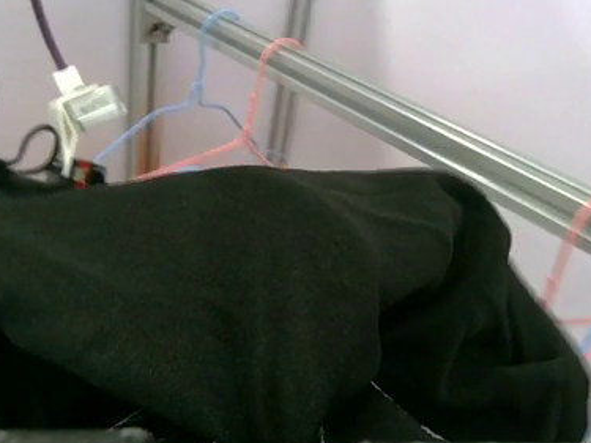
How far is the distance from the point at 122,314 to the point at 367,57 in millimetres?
859

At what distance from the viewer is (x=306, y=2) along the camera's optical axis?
37.50 inches

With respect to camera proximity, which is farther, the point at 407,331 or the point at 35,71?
the point at 35,71

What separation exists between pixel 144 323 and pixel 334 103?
462 millimetres

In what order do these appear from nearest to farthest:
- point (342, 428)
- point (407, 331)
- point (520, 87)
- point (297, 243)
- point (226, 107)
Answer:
point (342, 428), point (297, 243), point (407, 331), point (520, 87), point (226, 107)

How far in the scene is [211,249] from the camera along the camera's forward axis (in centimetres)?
9.7

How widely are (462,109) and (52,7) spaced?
51.3cm

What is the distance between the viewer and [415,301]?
13.3 centimetres

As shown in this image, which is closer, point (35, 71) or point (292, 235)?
point (292, 235)

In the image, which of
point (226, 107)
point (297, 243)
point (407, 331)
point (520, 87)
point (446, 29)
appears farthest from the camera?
point (226, 107)

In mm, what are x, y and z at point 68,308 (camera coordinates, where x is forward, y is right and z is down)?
(87, -32, 12)

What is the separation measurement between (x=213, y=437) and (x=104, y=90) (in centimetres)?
41.1

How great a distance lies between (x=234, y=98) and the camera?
38.67 inches

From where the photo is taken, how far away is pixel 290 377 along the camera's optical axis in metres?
0.084

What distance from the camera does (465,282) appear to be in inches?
5.57

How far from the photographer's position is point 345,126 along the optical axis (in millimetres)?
969

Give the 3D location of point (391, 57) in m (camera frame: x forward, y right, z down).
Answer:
(0.865, 0.134, -0.228)

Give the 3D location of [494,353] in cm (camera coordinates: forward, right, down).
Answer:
(14.7, 4.8, 3.2)

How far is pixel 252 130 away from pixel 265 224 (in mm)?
963

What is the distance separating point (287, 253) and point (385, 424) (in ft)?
0.104

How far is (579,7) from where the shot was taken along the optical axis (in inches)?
25.78

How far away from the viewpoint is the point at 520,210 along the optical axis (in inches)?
16.20

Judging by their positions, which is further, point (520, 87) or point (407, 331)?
point (520, 87)
